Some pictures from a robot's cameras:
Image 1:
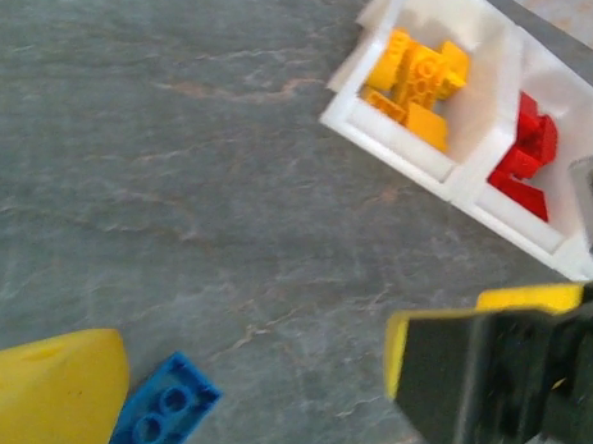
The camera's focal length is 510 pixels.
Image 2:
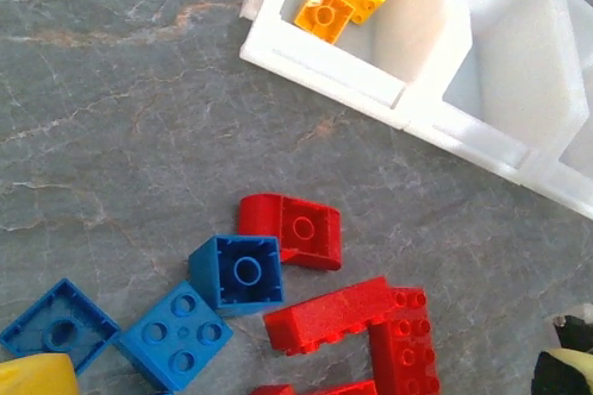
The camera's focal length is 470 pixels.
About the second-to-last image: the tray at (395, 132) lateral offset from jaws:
Right by 1.8 cm.
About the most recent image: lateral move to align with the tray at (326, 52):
Right by 1.3 cm.
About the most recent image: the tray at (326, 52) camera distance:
27.9 cm.
